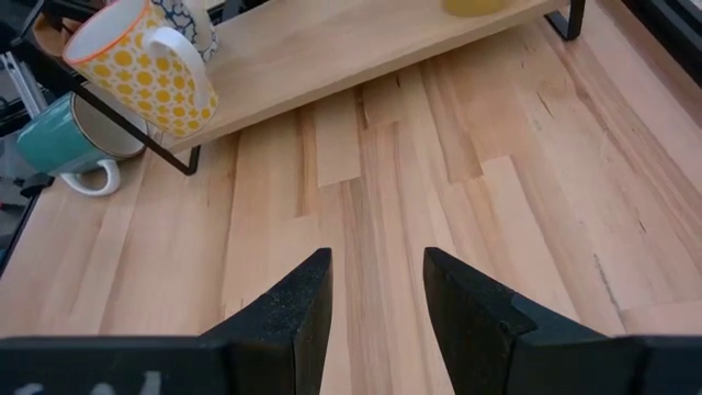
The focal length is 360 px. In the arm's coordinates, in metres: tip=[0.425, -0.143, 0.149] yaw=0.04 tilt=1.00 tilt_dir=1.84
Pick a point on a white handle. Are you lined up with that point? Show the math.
White handle: pixel (108, 164)
Spot straight below the gripper: (443, 354)
Error right in the picture ≈ -0.353 m
Error up in the picture ≈ 0.227 m
Picture right, in the arm's axes = (cos(yaw), sin(yaw)) = (cos(0.04), sin(0.04)) = (0.999, 0.040)
Picture up, in the arm's axes = (-sin(yaw), cos(yaw)) = (-0.040, 0.999)
Move = error right × picture right + error up × picture up = -0.353 × (0.999, 0.040) + 0.227 × (-0.040, 0.999) = (-0.362, 0.213) m
Target = tip + move = (0.425, -0.143) + (-0.362, 0.213) = (0.063, 0.070) m
Distance to move = √((-0.362)² + 0.213²) = 0.420 m
Lined up (within 0.02 m)? 0.420 ≥ 0.02, so no
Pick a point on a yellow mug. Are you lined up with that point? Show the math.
Yellow mug: pixel (129, 54)
Spot straight below the gripper: (443, 354)
Error right in the picture ≈ -0.189 m
Error up in the picture ≈ 0.201 m
Picture right, in the arm's axes = (cos(yaw), sin(yaw)) = (cos(0.04), sin(0.04)) = (0.999, 0.040)
Picture up, in the arm's axes = (-sin(yaw), cos(yaw)) = (-0.040, 0.999)
Move = error right × picture right + error up × picture up = -0.189 × (0.999, 0.040) + 0.201 × (-0.040, 0.999) = (-0.197, 0.193) m
Target = tip + move = (0.425, -0.143) + (-0.197, 0.193) = (0.228, 0.050) m
Distance to move = √((-0.197)² + 0.193²) = 0.276 m
Lined up (within 0.02 m)? 0.276 ≥ 0.02, so no
